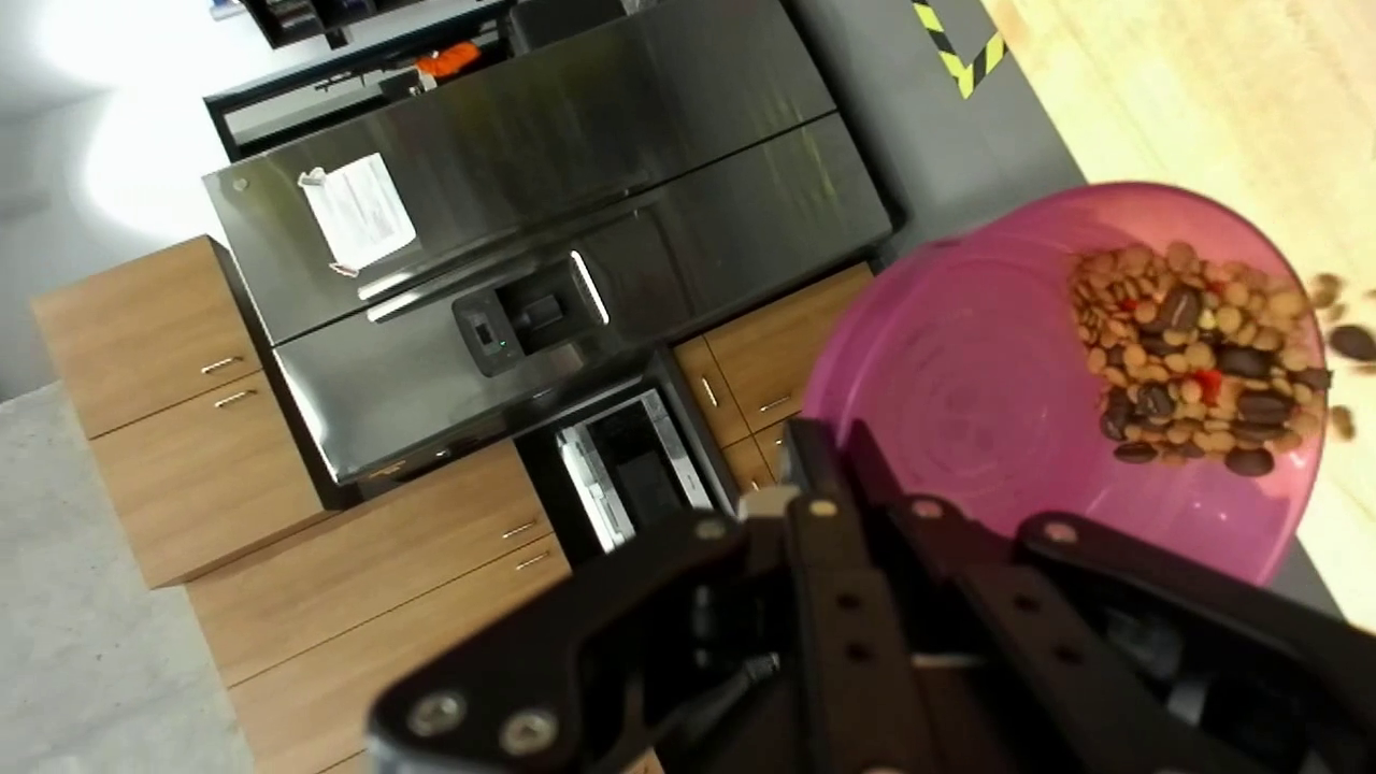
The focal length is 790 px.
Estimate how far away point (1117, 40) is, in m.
0.340
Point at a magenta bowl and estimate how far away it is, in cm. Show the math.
Location: (958, 355)
Edges: (846, 316), (1326, 407)
Apparent size = sqrt((1326 - 846)**2 + (407 - 316)**2) = 489 px
True size ~ 11.1 cm
Depth = focal length * true size / apparent size = 790 * 11.1 / 489 = 17.9 cm
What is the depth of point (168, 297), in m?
2.264
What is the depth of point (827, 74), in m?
2.455
